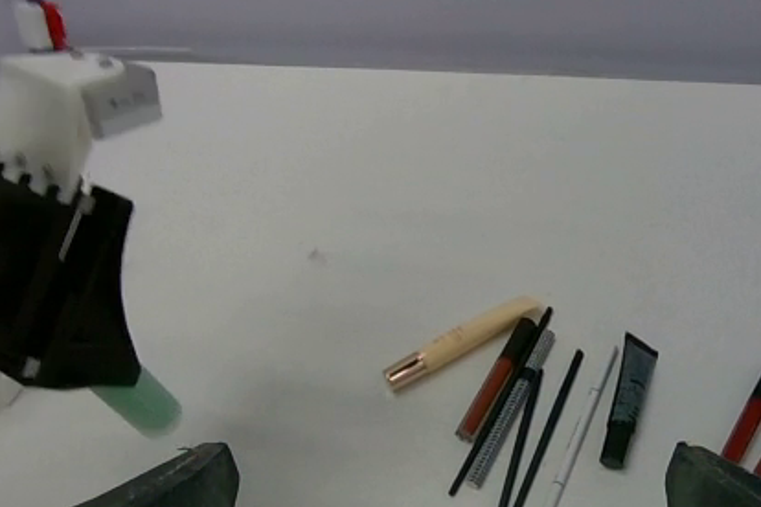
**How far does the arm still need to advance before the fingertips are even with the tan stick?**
26.8 centimetres

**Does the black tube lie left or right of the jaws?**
Right

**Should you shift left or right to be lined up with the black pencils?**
Right

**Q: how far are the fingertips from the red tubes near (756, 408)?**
36.5 centimetres

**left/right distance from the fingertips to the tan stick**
Right 1.0 centimetres

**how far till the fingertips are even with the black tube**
20.5 centimetres

